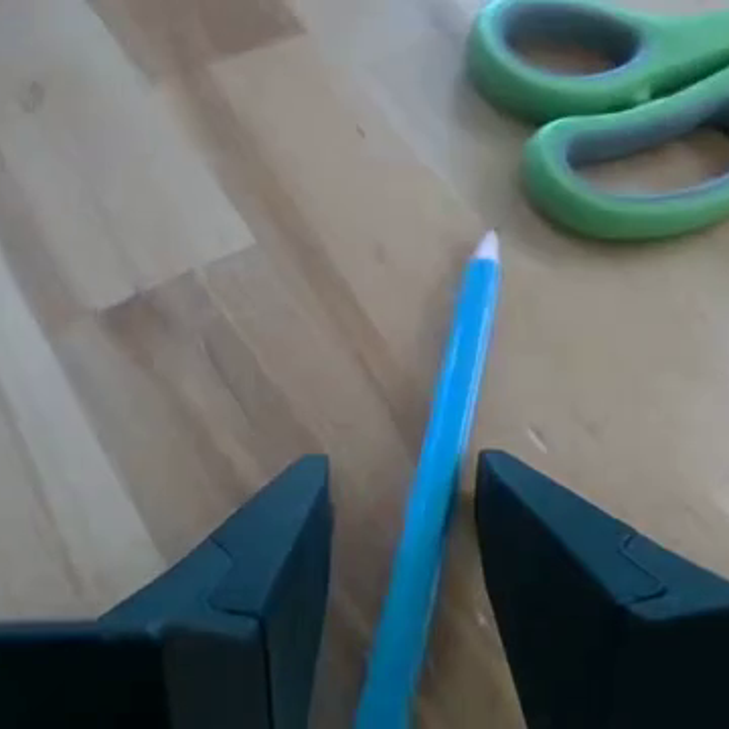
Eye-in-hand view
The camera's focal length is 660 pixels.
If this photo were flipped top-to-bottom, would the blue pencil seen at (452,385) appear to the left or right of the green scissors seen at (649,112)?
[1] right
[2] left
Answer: [2]
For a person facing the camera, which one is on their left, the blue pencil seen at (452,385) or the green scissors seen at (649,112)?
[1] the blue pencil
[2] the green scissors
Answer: [2]
